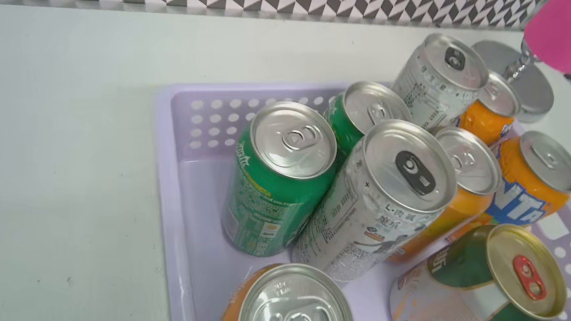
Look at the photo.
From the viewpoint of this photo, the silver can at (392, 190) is 0.177 m away.
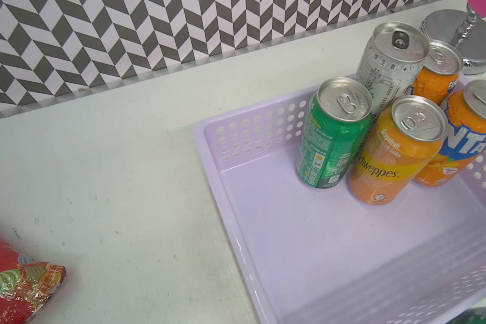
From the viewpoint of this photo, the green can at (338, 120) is 0.238 m away.
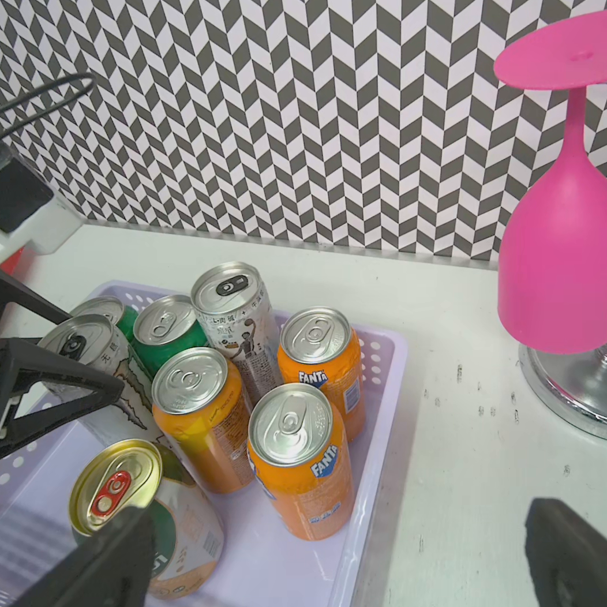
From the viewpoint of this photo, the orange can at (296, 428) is 0.239 m away.
